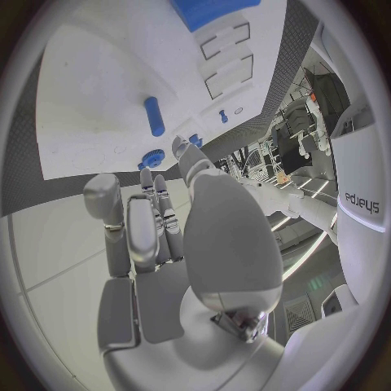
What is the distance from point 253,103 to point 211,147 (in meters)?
0.229

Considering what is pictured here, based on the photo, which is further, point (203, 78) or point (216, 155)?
point (216, 155)

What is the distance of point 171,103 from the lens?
140 millimetres

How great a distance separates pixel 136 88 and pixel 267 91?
0.258 meters

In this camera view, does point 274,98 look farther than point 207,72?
Yes

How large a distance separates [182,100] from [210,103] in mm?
57

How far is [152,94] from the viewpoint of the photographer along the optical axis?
11.0cm

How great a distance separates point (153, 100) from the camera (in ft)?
0.364

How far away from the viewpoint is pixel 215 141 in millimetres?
371

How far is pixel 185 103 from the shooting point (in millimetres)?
150

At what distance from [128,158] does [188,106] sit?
164mm

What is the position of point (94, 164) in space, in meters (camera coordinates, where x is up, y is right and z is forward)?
(0.050, -0.199, 0.169)

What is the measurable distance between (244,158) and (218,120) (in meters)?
0.638

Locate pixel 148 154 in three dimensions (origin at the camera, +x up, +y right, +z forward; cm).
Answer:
(7.9, -10.5, 24.8)

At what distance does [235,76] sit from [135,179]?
393 mm

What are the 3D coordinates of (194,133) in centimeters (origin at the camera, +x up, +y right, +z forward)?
(12.0, 0.7, 25.6)

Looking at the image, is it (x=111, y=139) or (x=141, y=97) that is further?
(x=111, y=139)

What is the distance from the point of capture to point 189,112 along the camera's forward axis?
174mm

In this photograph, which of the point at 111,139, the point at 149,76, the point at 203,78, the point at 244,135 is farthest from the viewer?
the point at 244,135

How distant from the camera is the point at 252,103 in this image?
0.200m

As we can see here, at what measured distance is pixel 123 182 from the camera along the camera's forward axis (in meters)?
0.353

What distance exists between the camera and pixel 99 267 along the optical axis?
70.3 cm

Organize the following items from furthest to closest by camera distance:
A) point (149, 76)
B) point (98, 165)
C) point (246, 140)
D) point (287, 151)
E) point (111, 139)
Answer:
point (287, 151)
point (246, 140)
point (98, 165)
point (111, 139)
point (149, 76)
